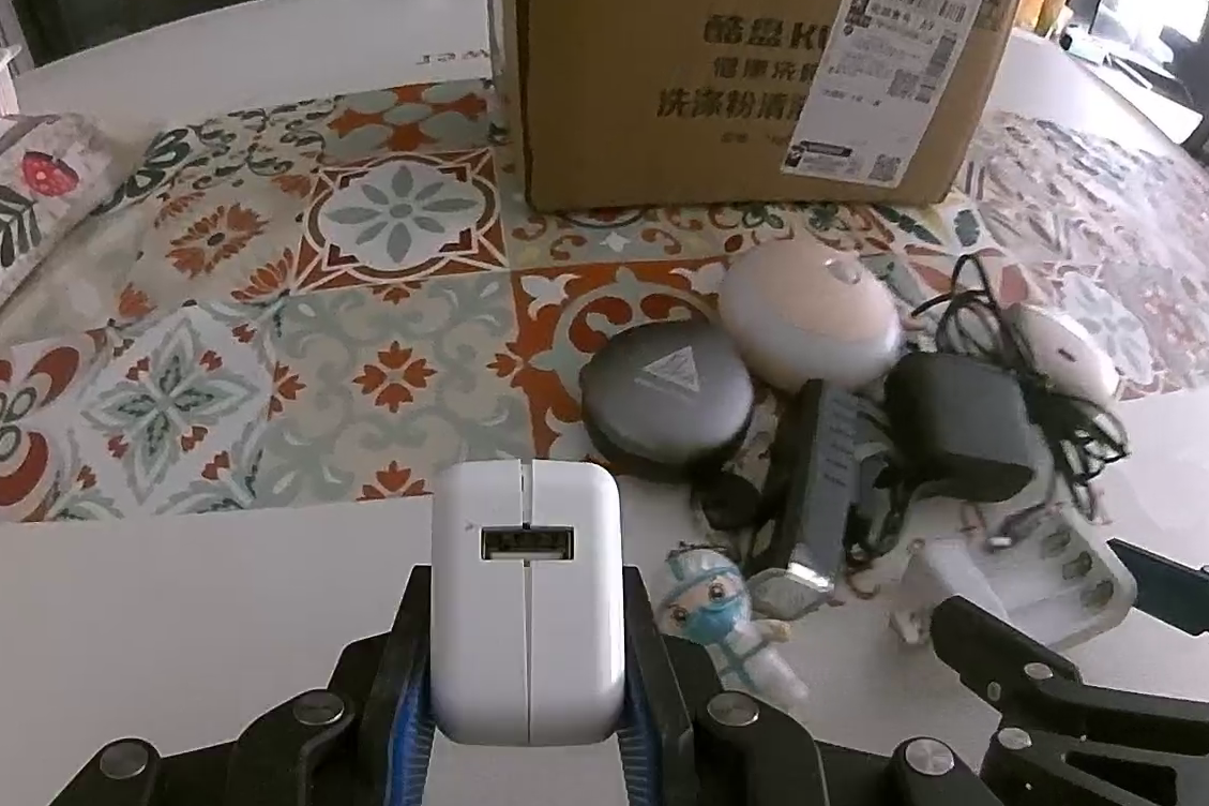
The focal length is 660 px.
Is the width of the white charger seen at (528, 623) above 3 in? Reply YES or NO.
NO.
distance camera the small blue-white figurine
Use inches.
6.2 in.
